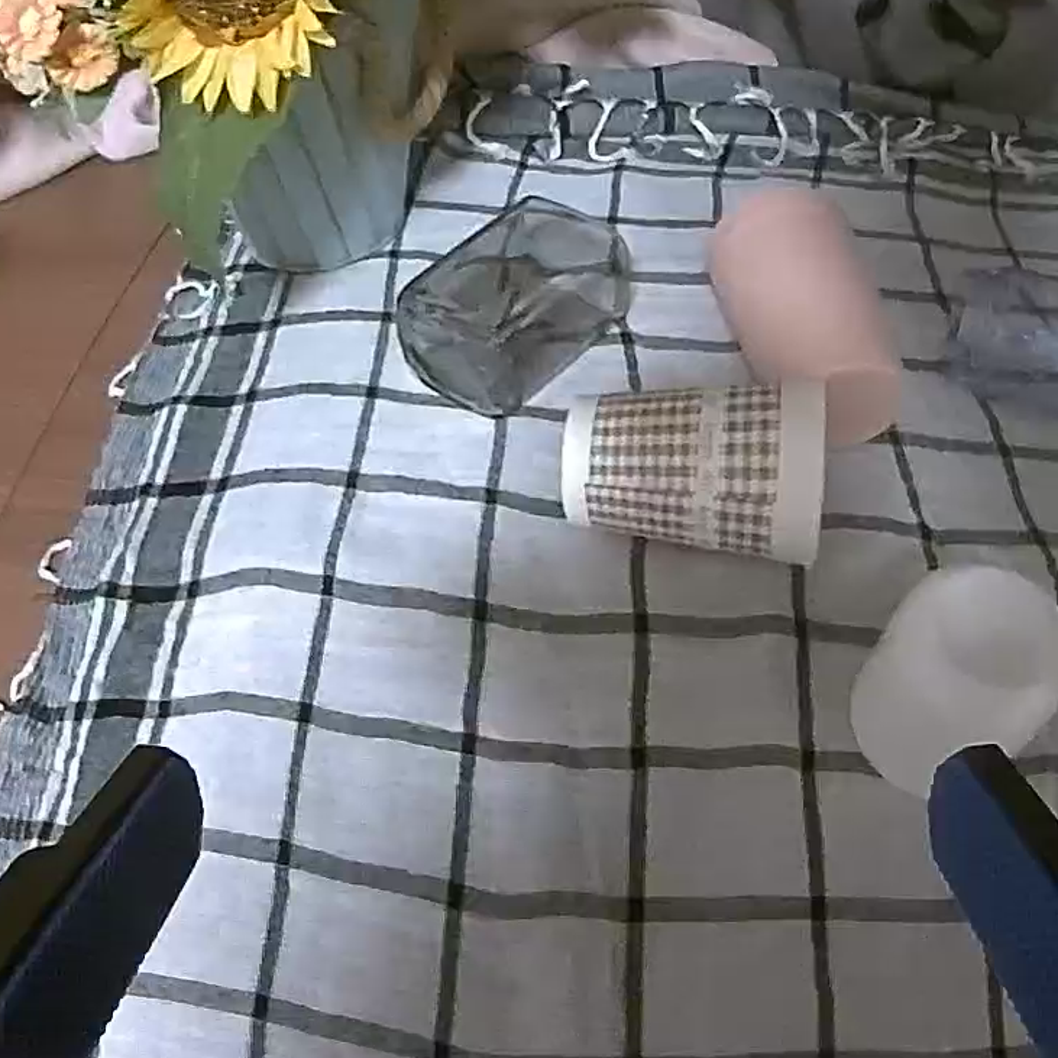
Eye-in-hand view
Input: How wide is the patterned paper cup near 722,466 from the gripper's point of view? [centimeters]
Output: About 5.5 cm.
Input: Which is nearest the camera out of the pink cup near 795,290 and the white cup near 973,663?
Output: The white cup.
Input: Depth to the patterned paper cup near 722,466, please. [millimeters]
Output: About 302 mm.
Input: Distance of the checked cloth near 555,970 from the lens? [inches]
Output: About 9.8 in.
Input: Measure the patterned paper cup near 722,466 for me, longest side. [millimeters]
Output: About 92 mm.
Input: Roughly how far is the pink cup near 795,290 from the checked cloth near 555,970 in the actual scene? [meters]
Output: About 0.277 m.
